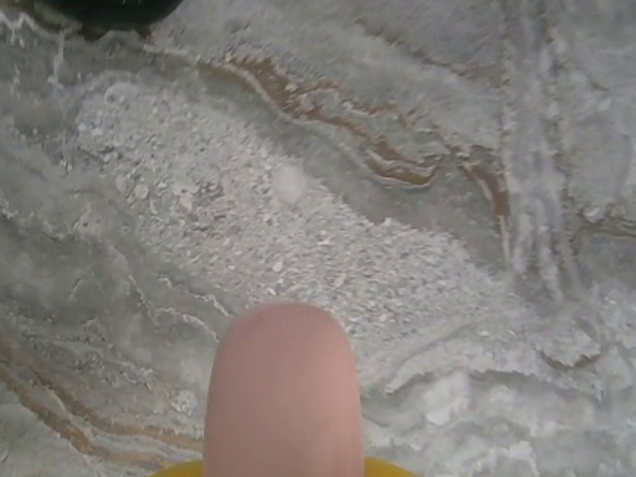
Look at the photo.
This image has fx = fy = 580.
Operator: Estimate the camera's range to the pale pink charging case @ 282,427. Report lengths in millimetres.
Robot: 65 mm
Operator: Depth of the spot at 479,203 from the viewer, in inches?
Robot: 9.0 in
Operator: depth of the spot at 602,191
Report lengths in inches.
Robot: 11.0 in
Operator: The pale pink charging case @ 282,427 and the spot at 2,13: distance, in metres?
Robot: 0.134 m
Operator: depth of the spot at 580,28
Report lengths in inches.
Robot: 11.6 in
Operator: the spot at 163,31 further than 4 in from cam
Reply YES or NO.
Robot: YES
